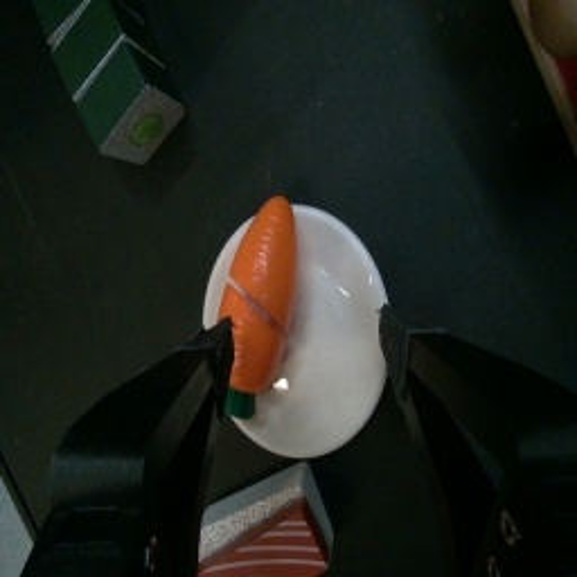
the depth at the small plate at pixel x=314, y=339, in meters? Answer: Somewhere near 0.240 m.
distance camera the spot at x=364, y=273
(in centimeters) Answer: Roughly 22.5 cm from the viewpoint.
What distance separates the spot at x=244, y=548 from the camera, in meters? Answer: Its depth is about 0.230 m.
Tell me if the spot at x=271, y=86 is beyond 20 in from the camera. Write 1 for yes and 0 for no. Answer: 0
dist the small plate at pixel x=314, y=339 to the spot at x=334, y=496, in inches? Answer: Looks like 3.5 in.
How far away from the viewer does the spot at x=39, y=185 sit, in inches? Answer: About 12.2 in.
